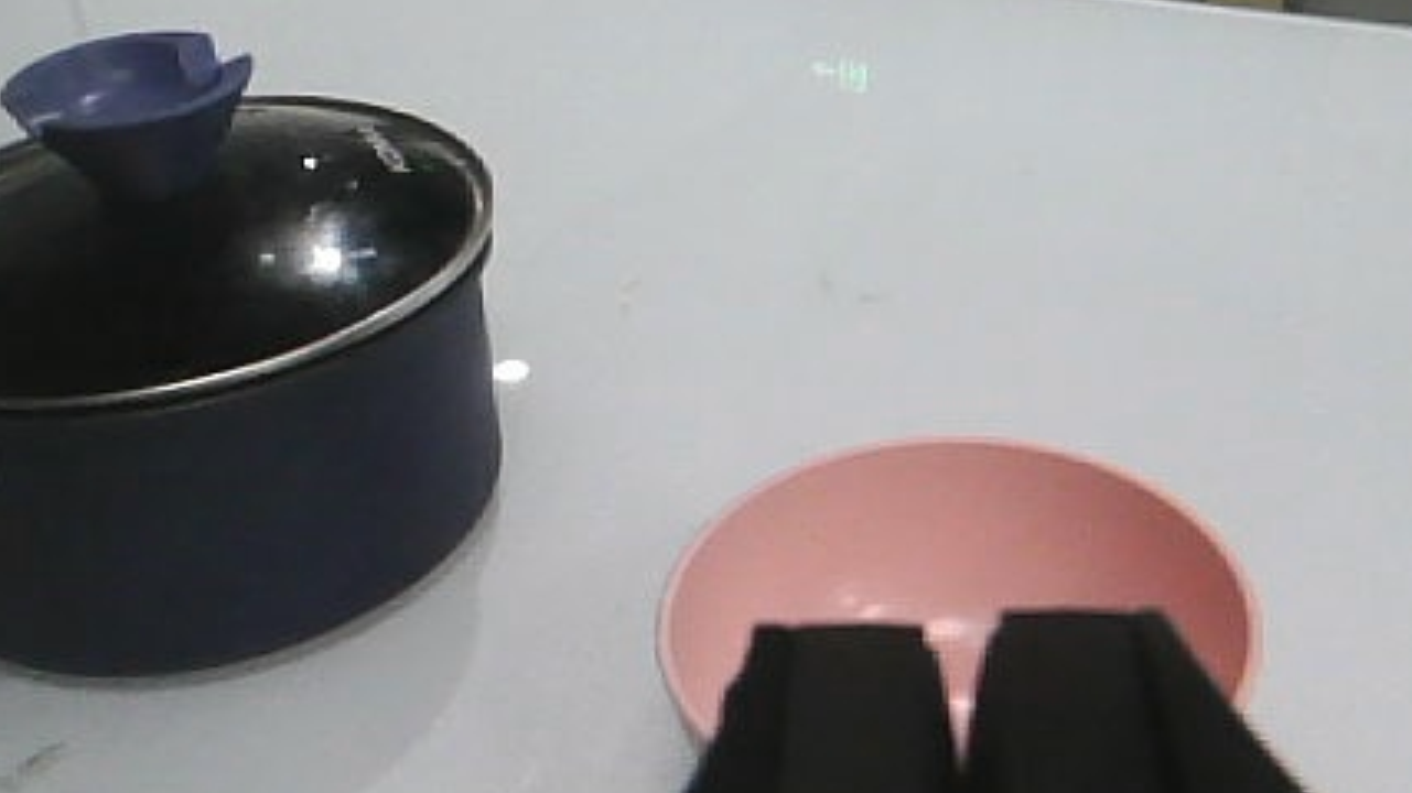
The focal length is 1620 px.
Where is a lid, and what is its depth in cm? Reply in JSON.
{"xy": [31, 285], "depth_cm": 42.5}
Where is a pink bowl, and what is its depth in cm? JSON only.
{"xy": [944, 533], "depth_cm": 42.9}
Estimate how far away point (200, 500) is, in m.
0.407
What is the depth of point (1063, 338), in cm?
59.3
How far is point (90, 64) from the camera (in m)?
0.451
